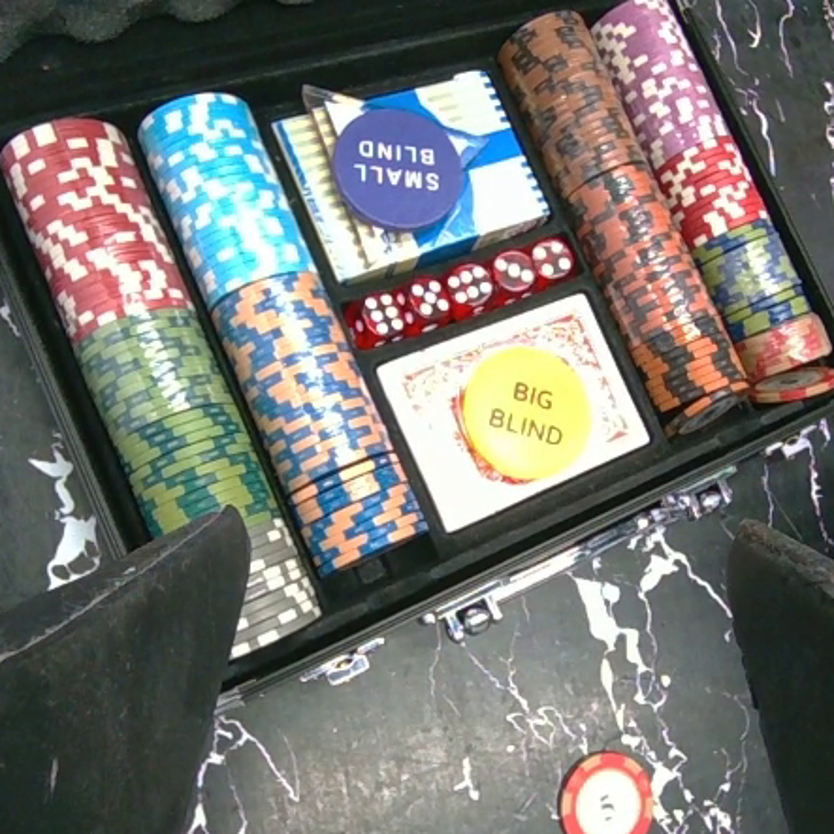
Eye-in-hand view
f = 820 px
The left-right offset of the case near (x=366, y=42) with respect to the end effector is 4.5cm to the left.
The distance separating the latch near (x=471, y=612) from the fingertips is 13.5cm.
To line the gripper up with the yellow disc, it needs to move 1.5cm to the right.
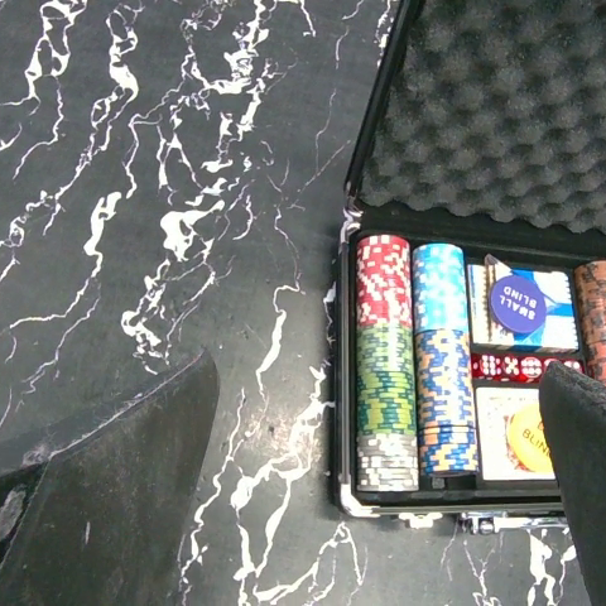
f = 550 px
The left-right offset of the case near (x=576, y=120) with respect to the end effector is 12.9cm to the right.
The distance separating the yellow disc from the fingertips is 26.8cm.
